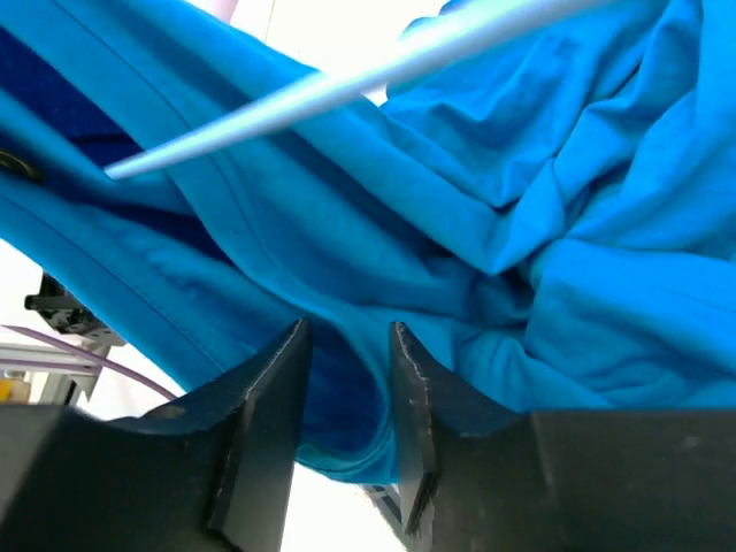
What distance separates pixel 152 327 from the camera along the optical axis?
5.12 inches

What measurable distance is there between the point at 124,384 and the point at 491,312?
2.013ft

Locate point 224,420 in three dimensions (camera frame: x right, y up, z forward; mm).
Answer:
(-22, -21, 69)

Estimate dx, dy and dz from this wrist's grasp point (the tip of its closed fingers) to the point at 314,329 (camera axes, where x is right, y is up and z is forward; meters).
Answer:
(-0.012, 0.001, 0.003)

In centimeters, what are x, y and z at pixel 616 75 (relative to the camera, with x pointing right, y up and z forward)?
(10.6, 8.8, 18.9)

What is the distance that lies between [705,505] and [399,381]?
93 mm

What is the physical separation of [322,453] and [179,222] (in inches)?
3.46

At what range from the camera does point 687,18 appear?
0.166 meters

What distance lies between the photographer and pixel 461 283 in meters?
0.193

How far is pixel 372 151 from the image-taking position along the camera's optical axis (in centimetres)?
15.6

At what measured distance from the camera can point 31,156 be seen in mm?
123

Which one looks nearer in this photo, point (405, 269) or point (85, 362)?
point (405, 269)

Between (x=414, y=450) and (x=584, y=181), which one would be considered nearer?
(x=414, y=450)

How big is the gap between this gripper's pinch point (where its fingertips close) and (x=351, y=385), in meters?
0.019

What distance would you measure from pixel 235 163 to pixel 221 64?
28 millimetres

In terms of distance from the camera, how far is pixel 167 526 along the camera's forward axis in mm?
50

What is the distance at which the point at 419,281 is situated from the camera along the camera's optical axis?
0.583ft

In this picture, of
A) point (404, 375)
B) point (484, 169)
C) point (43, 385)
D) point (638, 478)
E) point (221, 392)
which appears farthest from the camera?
point (43, 385)

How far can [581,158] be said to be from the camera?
0.188m

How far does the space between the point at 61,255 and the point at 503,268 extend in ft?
0.508

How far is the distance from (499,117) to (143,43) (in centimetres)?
15.1

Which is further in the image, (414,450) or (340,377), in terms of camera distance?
(340,377)

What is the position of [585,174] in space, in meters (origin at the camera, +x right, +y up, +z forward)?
(0.090, 0.045, 0.186)

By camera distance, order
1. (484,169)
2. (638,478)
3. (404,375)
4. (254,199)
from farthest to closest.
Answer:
(484,169)
(254,199)
(404,375)
(638,478)

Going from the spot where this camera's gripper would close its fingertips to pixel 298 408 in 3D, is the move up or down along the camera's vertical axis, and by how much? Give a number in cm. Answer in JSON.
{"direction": "down", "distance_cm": 1.9}

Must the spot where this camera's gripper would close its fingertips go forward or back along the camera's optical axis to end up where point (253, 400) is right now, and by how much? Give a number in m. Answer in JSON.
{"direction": "back", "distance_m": 0.068}

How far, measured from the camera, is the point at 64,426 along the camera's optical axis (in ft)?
0.111
